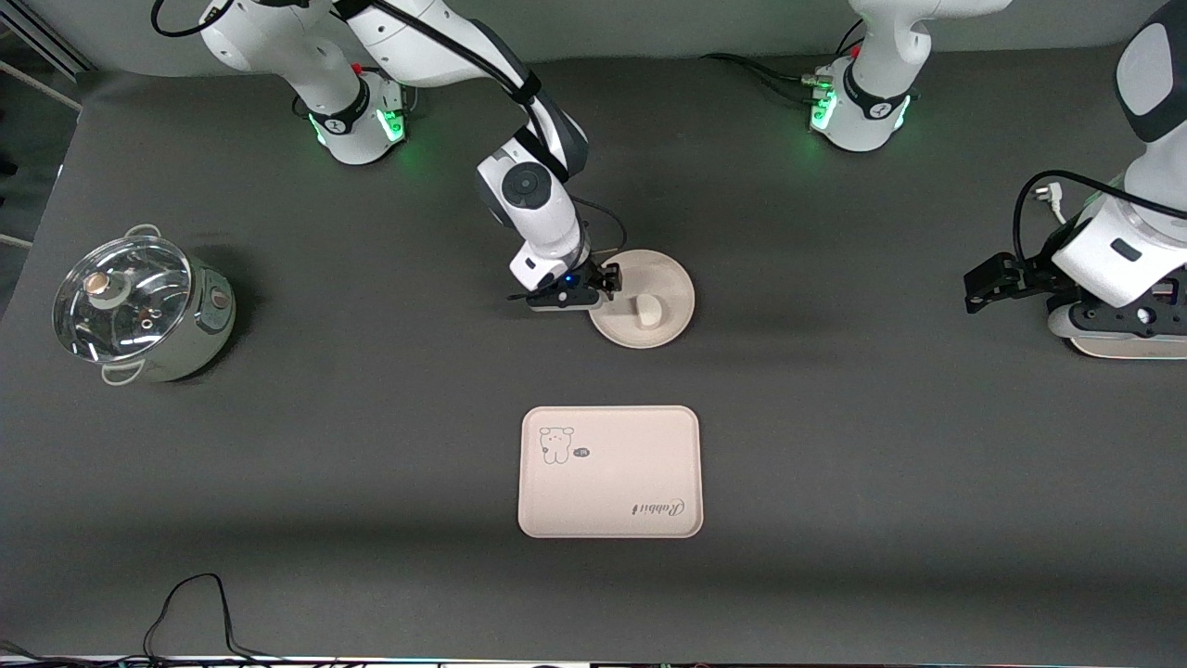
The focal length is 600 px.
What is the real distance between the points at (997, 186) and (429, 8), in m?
1.10
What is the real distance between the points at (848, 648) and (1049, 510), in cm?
39.9
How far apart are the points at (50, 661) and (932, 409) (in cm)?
150.8
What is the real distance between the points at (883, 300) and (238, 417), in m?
1.19
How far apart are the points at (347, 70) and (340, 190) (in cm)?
24.2
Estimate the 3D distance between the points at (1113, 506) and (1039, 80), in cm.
87.0
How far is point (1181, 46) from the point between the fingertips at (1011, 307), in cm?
31.3
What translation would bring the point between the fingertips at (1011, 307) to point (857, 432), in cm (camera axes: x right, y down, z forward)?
-1.9, 19.7, 35.2
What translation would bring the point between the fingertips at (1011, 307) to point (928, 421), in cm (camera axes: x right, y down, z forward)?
10.3, 17.8, 35.2
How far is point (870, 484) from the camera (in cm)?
99.8
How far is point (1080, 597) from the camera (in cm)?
92.3
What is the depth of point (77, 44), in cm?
130.2
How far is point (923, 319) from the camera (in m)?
1.09
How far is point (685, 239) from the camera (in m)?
1.18
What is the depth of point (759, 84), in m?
1.29
